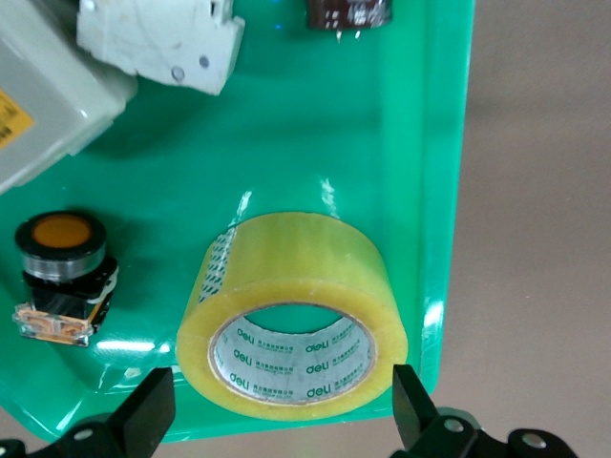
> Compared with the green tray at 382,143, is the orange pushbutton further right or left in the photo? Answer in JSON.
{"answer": "left"}
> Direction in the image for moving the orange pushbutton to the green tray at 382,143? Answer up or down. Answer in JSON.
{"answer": "up"}
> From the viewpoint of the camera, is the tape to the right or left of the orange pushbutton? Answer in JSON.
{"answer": "right"}
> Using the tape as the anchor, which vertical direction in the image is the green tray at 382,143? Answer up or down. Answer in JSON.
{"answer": "up"}
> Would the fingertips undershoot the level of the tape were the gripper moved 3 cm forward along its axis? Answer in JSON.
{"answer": true}
